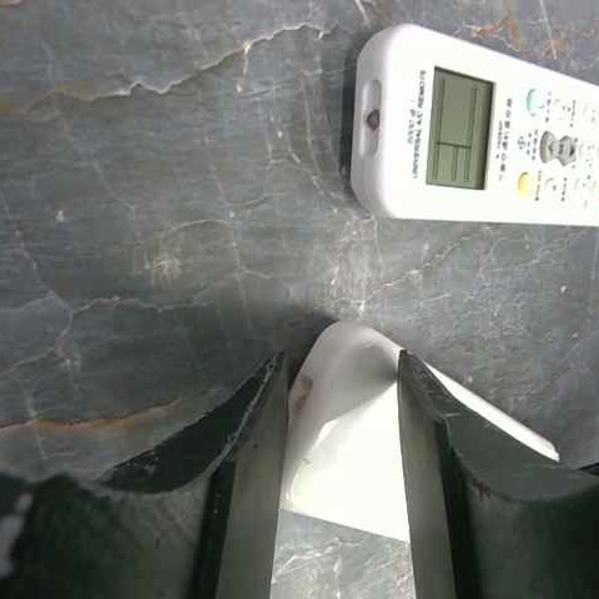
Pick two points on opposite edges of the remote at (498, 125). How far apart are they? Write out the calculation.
Real size ≈ 4.8 cm
Opposite edges: (493, 221), (503, 55)
Size in the image = √((503 − 493)² + (221 − 55)²) = 166 px
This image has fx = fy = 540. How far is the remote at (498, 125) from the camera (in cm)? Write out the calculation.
Distance = focal length × real size / size in the image = 540 × 4.8 / 166 = 15.6 cm
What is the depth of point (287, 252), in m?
0.148
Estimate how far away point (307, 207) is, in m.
0.149
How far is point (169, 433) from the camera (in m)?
0.136
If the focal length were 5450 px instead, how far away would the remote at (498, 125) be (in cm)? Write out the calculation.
Distance = focal length × real size / size in the image = 5450 × 4.8 / 166 = 157.6 cm
